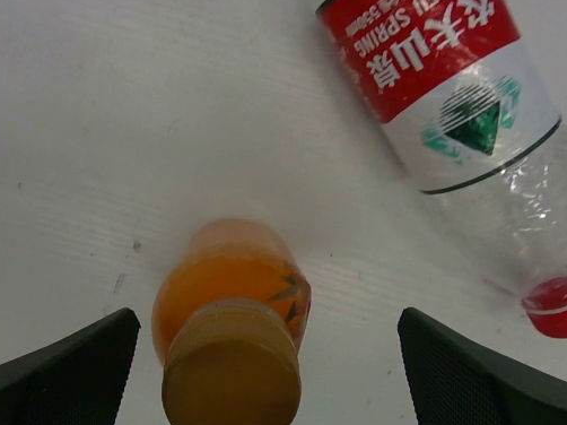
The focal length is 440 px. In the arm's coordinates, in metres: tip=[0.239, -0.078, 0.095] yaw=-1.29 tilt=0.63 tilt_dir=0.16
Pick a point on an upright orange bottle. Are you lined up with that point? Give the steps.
Upright orange bottle: at (232, 356)
Where the gripper would land if lowered straight down: (261, 341)
Error right in the image ≈ -0.010 m
Error up in the image ≈ 0.008 m, after correcting for the viewing angle (in raw pixels, the point is below the landing spot)
Image right, in the arm's axes = (cos(yaw), sin(yaw)) = (cos(-1.29), sin(-1.29)) = (0.277, -0.961)
Image up, in the arm's axes = (-sin(yaw), cos(yaw)) = (0.961, 0.277)
Move = error right · image right + error up · image up = -0.010 · (0.277, -0.961) + 0.008 · (0.961, 0.277) = (0.005, 0.012) m
Target = tip + move = (0.239, -0.078) + (0.005, 0.012) = (0.244, -0.066) m
Distance to move = √(0.005² + 0.012²) = 0.013 m
Lined up (within 0.02 m)? 0.013 < 0.02, so yes
